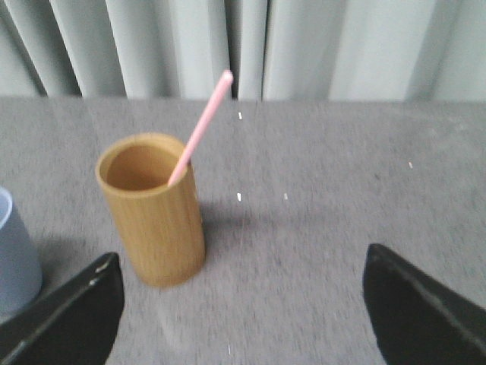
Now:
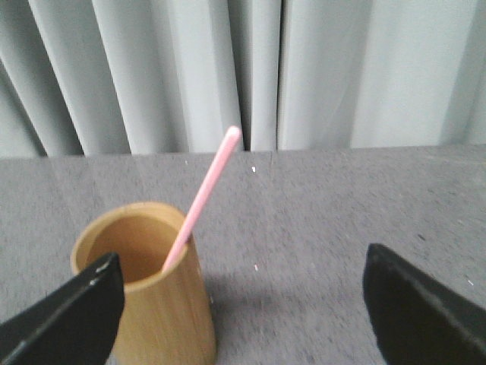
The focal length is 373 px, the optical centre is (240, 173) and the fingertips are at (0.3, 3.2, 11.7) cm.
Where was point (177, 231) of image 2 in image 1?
[178, 158]
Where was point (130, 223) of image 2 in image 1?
[139, 151]
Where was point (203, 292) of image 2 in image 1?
[197, 208]
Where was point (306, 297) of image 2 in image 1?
[278, 219]
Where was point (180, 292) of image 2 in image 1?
[181, 202]
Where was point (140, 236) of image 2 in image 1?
[146, 162]
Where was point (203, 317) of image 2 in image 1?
[197, 226]
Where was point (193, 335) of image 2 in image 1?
[189, 238]
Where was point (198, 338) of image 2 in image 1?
[193, 241]
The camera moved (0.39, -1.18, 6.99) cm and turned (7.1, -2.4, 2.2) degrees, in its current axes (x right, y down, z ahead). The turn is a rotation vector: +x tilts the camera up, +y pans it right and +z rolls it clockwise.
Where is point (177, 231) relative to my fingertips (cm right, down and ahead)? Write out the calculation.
Match in image 1: (178, 158)
Lens distortion: small
Without the rotation = (178, 158) rotated by (-7.1, 2.4, -2.2) degrees = (194, 206)
Parallax in y = 206 - 231 = -25 px
Pixels from centre = 206 - 173 = 33 px
Depth = (focal length · move down - pixels from centre · move ahead) / parallax = (373 · (-1.18) - 33 · 6.99) / (-25) = (-440.14 - 230.67) / (-25) = -670.81 / (-25) = 26.8 cm
Right of the camera = (x - centre x) · depth / focal length = (177 - 240) · 26.8 / 373 = -4.5 cm
Down from the camera = (y - centre y) · depth / focal length = (231 - 173) · 26.8 / 373 = 4.2 cm
From the fingertips = (right, down, depth) - fingertips = (-4.5, 4.2, 26.8) - (0.3, 3.2, 11.7) = (-4.8, 1.0, 15.1) cm
Between the fingers? no
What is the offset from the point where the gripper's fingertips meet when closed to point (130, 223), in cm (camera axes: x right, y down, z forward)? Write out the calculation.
Match in image 1: (139, 151)
Lens distortion: small
Without the rotation = (139, 151) rotated by (-7.1, 2.4, -2.2) degrees = (156, 201)
Parallax in x = 156 - 130 = 26 px
Pixels from centre = 156 - 240 = -84 px
Depth = (focal length · move right - pixels from centre · move ahead) / parallax = (373 · 0.39 - (-84) · 6.99) / 26 = (145.47 - (-587.16)) / 26 = 732.63 / 26 = 28.2 cm
Right of the camera = (x - centre x) · depth / focal length = (130 - 240) · 28.2 / 373 = -8.3 cm
Down from the camera = (y - centre y) · depth / focal length = (223 - 173) · 28.2 / 373 = 3.8 cm
From the fingertips = (right, down, depth) - fingertips = (-8.3, 3.8, 28.2) - (0.3, 3.2, 11.7) = (-8.6, 0.6, 16.5) cm
Between the fingers? no
